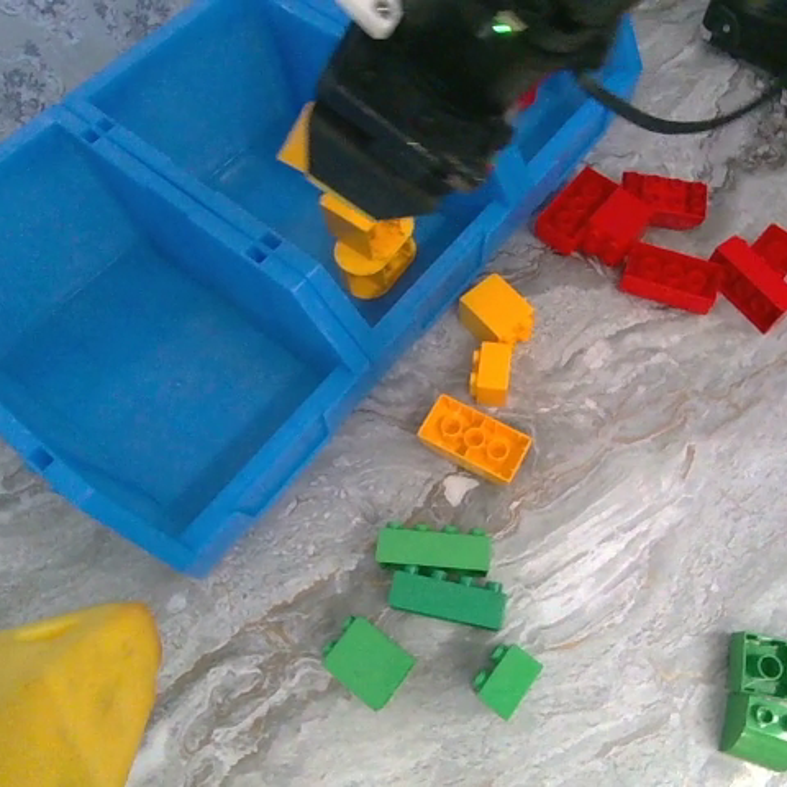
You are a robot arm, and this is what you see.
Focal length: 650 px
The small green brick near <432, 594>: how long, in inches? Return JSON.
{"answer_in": 2.4}
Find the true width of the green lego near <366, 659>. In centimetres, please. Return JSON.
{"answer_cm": 3.9}
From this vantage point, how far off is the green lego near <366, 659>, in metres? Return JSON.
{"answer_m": 0.337}
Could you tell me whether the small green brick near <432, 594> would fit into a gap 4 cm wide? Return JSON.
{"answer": true}
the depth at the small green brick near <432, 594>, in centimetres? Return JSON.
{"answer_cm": 35.1}
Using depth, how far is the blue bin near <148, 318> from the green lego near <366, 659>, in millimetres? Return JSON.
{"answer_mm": 279}
